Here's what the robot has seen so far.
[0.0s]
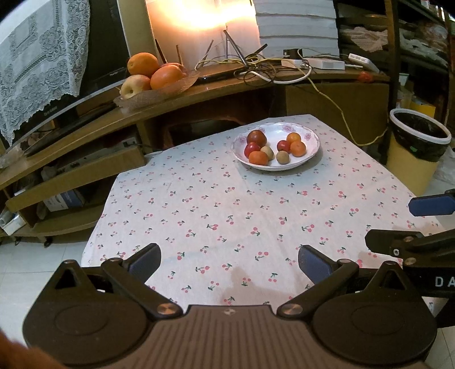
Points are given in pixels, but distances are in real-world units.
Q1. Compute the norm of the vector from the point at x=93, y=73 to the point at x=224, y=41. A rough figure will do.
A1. about 525 mm

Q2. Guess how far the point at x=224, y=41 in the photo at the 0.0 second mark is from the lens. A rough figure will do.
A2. about 700 mm

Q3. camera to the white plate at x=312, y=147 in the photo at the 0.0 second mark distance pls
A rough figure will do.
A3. about 395 mm

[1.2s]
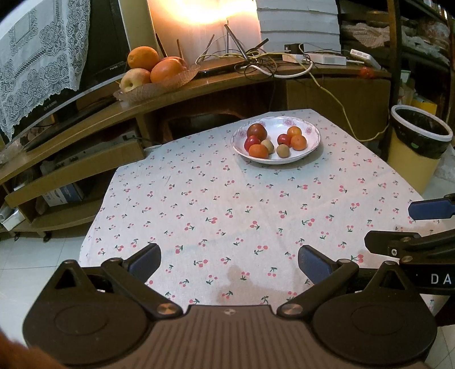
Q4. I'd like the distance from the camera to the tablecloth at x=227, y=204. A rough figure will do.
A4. about 338 mm

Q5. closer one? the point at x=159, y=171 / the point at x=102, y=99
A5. the point at x=159, y=171

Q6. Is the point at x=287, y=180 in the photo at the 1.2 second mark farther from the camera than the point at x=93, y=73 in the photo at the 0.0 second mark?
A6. no

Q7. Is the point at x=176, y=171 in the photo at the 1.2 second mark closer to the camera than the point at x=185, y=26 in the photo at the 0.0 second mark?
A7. yes

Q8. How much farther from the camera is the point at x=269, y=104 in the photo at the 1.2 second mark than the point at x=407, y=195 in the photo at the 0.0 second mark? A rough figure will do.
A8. 360 mm

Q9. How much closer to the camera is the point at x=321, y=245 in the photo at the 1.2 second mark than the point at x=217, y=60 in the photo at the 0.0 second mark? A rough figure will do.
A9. 503 mm

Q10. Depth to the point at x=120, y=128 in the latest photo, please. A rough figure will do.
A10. about 519 mm

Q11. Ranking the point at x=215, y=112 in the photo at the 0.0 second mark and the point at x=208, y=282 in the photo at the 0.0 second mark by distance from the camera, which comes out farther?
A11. the point at x=215, y=112 in the photo at the 0.0 second mark

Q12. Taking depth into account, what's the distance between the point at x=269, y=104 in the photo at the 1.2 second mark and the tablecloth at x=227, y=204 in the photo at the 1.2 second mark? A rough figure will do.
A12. about 445 mm

